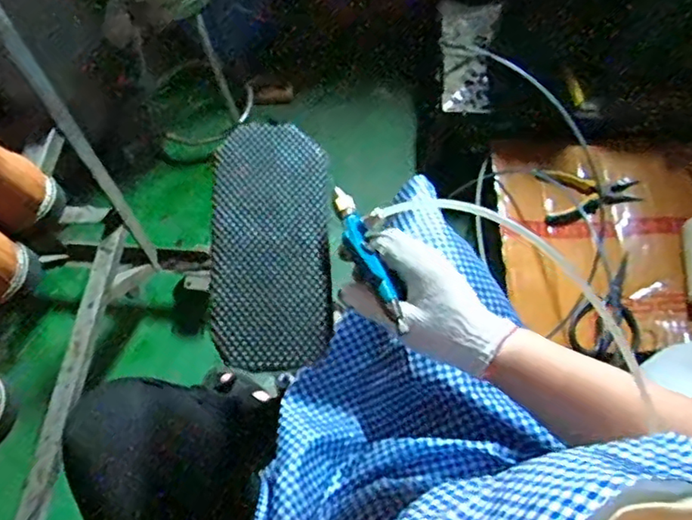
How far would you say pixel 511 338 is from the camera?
0.48 m

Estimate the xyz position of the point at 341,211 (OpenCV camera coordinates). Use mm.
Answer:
(-4, -42, 502)

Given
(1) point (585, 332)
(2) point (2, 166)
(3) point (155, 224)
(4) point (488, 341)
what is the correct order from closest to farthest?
(4) point (488, 341), (2) point (2, 166), (1) point (585, 332), (3) point (155, 224)

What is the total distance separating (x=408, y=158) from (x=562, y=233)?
0.49 metres

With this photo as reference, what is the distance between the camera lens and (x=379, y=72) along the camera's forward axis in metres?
1.28

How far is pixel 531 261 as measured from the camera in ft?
3.45

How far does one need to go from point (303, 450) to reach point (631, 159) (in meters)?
0.90

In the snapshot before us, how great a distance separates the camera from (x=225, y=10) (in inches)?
49.76

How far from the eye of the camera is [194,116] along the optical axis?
1.34m

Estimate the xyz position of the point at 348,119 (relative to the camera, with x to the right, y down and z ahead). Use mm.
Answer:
(7, -350, 1435)

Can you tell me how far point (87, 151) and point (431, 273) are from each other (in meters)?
0.56

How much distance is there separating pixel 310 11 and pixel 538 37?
1.620 ft

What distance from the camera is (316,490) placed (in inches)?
23.34

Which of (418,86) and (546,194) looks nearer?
(546,194)

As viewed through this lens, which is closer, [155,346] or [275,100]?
[155,346]

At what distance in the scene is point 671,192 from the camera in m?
1.11

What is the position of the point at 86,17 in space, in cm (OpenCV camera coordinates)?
(-52.2, -48.9, 116.4)

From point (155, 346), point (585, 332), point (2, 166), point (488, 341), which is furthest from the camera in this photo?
point (155, 346)

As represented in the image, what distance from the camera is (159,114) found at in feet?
4.39

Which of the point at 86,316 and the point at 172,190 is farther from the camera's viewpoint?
the point at 172,190

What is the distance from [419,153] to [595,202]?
1.536 ft

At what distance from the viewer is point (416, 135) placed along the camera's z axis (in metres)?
1.40

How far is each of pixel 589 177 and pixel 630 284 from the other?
0.25 meters
